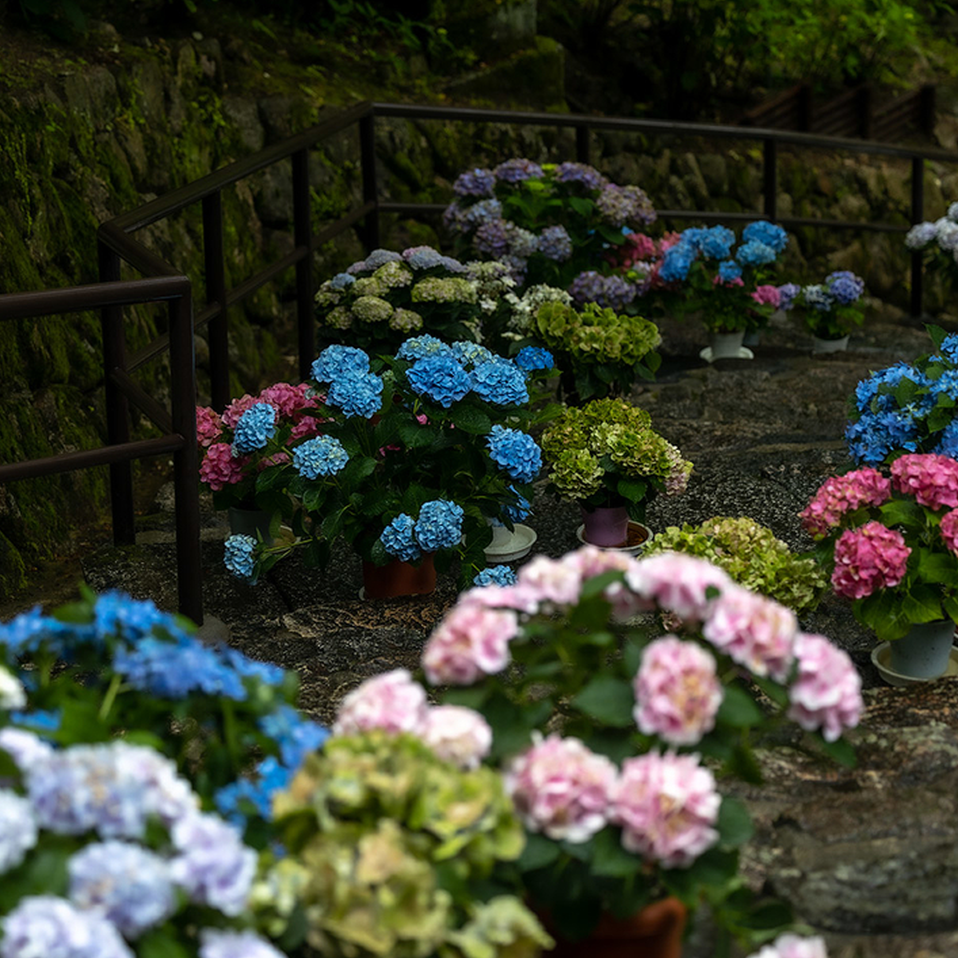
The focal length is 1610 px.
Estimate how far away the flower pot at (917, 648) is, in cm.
329.3
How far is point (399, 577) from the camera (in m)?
4.031
